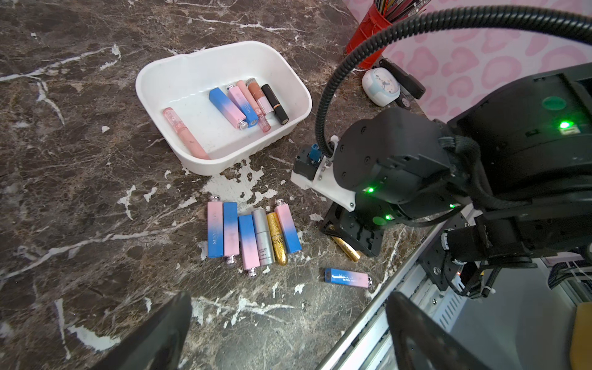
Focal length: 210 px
Answer false or true: in the wrist camera view, the gripper is to the left of the pink-and-blue lipstick.
true

Is the white storage box @ (x=179, y=64) closer to the left or right edge of the photo?
left

From the camera's view, which way, left or right, would the pink-and-blue lipstick need to slide to meet the gripper?
left

